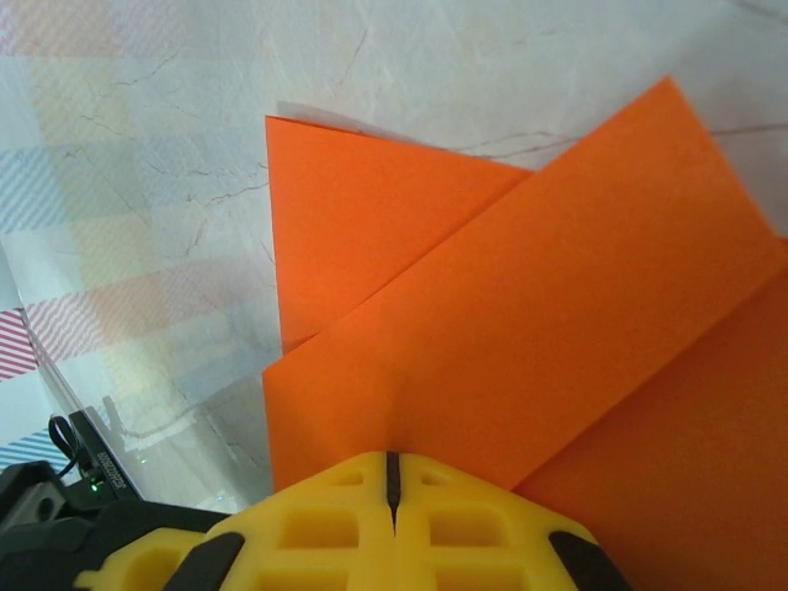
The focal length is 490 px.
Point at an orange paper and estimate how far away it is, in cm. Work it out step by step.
Location: (499, 347)
Edge pixels: (443, 243), (582, 431)
Size in pixels = √((582 − 443)² + (431 − 243)²) = 234 px
Real size ≈ 3.1 cm
Depth = focal length × real size / size in pixels = 490 × 3.1 / 234 = 6.5 cm
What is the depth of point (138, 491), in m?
0.330
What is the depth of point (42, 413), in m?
0.606
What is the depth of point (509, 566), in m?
0.057
